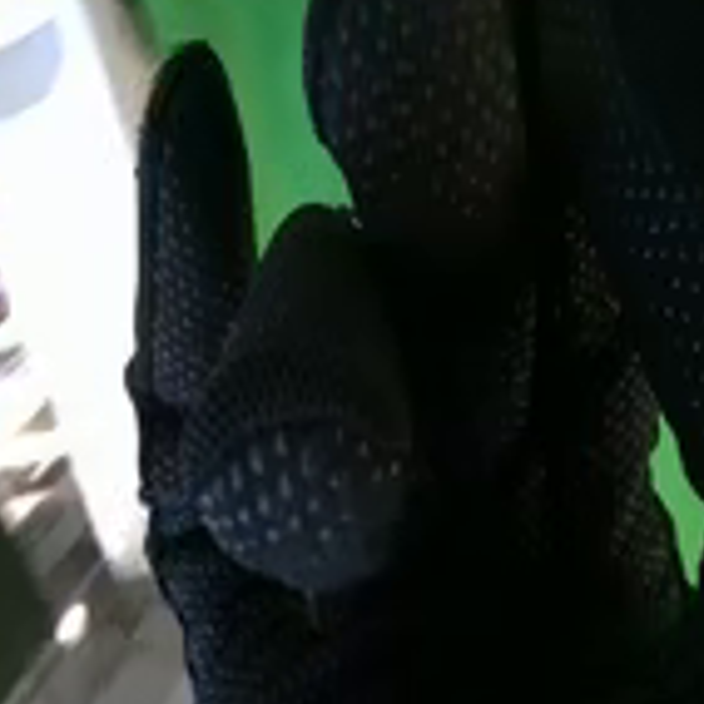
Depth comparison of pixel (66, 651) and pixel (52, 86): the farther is pixel (66, 651).
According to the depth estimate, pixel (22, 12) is 3.04 m from the camera.
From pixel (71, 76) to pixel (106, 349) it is 0.92 m.
